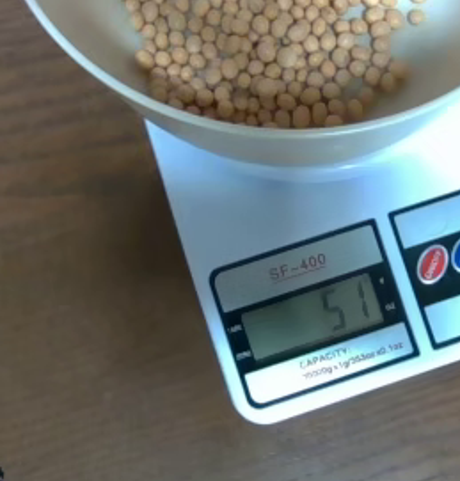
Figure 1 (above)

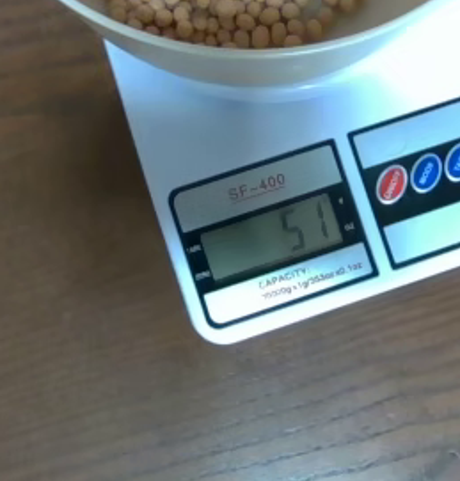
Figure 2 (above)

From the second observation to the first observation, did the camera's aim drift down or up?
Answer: Up.
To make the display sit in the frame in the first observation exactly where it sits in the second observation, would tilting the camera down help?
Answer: Yes.
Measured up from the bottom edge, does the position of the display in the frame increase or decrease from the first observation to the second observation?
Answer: Increase.
